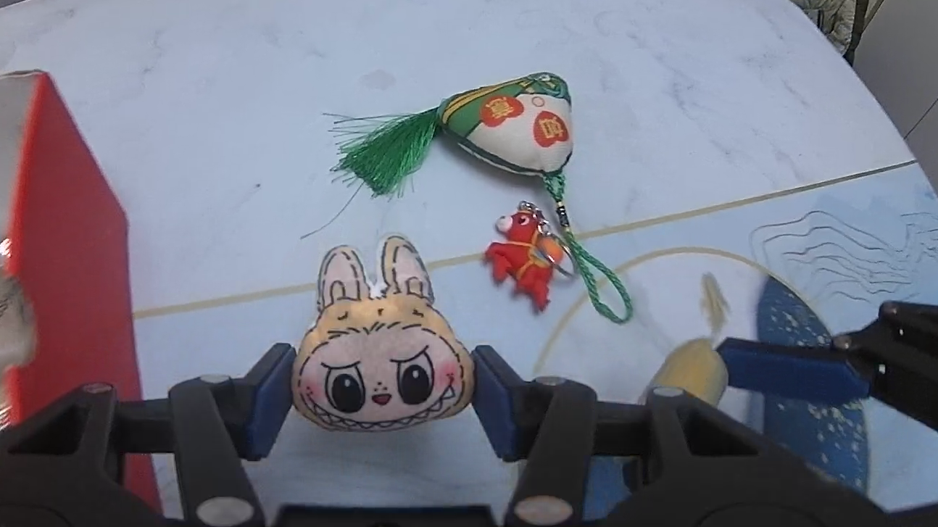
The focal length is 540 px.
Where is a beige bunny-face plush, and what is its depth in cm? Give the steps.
Position in the image: (384, 360)
Edges: (297, 351), (448, 322)
Size in the image = √((448 − 297)² + (351 − 322)²) = 154 px
Physical size ≈ 4.1 cm
Depth = focal length × physical size / size in the image = 540 × 4.1 / 154 = 14.4 cm
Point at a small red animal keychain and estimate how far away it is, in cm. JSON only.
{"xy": [522, 262], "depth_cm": 25.3}
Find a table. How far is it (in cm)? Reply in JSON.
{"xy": [254, 41], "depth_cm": 34.0}
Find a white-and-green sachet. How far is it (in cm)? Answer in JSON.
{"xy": [515, 132], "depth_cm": 26.6}
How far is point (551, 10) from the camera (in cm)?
38.6
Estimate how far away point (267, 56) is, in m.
0.332
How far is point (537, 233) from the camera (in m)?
0.264
